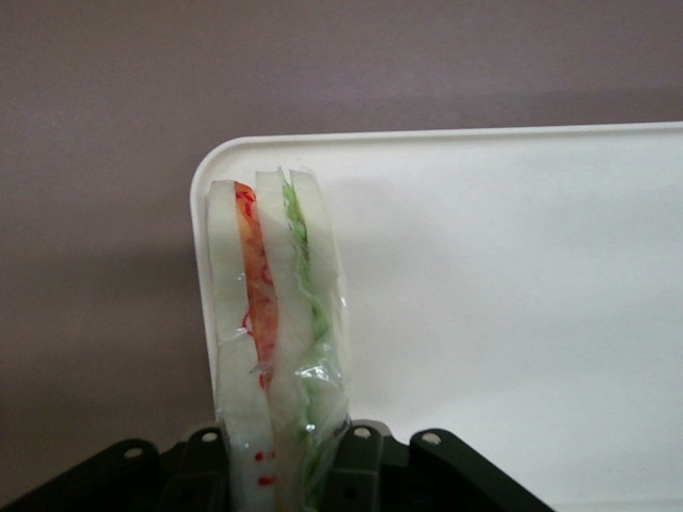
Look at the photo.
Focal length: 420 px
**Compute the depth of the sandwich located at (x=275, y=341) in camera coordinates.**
12.3 centimeters.

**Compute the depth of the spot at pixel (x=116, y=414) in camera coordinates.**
26.6 centimeters.

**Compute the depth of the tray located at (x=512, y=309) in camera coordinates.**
25.0 centimeters.

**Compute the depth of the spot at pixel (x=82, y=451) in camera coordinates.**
27.1 centimeters.

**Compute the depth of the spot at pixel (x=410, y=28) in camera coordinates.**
21.8 centimeters.

